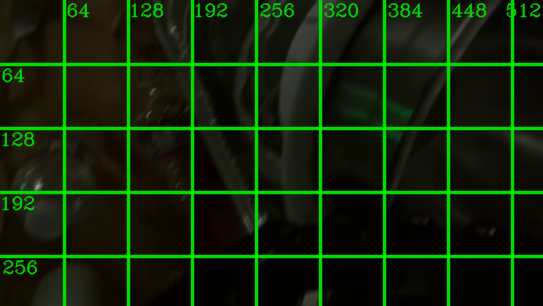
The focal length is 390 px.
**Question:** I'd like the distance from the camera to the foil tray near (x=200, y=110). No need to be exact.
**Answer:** 0.30 meters, roughly.

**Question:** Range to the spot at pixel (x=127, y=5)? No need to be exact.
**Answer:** Looks like 0.43 meters.

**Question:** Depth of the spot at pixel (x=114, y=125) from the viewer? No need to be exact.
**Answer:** Maybe 0.48 meters.

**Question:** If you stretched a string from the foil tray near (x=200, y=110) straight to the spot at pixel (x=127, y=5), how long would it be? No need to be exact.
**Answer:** Around 0.21 meters.

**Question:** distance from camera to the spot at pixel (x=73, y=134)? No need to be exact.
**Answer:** It's roughly 0.40 meters from the lens.

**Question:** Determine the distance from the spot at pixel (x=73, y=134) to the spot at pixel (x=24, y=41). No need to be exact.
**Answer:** Close to 0.11 meters.

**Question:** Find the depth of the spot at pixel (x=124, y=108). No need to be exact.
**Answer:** Somewhere near 0.47 meters.

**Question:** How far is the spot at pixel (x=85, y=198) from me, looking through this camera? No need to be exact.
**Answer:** 0.34 meters or so.

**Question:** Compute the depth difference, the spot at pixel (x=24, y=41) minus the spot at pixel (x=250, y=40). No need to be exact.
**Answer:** By about 0.11 meters.

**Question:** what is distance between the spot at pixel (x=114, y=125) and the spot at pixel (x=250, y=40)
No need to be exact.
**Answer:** 0.25 meters

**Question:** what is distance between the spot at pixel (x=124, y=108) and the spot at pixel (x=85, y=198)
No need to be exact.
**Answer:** roughly 0.16 meters

